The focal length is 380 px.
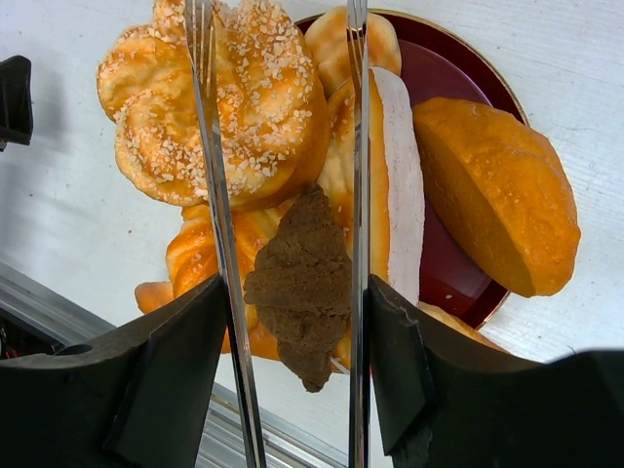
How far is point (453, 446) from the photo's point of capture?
0.063 m

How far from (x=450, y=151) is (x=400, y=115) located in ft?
0.127

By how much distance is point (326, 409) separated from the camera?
0.378m

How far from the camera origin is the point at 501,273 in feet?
0.821

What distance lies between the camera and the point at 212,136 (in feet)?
0.508

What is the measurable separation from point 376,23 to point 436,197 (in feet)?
0.438

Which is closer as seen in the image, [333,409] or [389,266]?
[389,266]

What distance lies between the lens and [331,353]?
23.1 centimetres

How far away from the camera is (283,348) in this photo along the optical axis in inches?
8.90

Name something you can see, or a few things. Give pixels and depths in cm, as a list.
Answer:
- filled roll [390, 175]: 23.2 cm
- oval loaf [497, 195]: 21.7 cm
- seeded bun [273, 97]: 17.7 cm
- brown croissant [304, 283]: 20.4 cm

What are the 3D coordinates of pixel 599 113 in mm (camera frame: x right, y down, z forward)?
(213, -94, 280)

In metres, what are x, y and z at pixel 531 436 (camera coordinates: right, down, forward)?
(0.025, 0.022, 0.042)

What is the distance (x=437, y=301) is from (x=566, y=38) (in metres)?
0.224

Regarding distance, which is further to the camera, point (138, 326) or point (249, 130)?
point (249, 130)

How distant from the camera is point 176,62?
19.9cm

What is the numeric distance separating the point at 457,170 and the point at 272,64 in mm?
127

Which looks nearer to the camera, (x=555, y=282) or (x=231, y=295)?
(x=231, y=295)

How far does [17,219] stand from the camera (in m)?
0.470
